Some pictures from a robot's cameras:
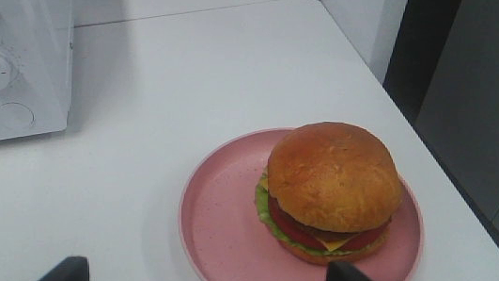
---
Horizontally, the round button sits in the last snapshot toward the left.
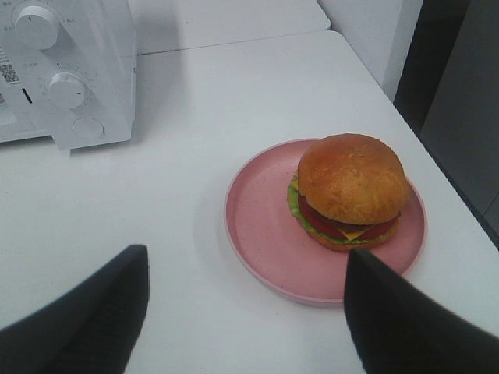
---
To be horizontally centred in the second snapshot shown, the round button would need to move right.
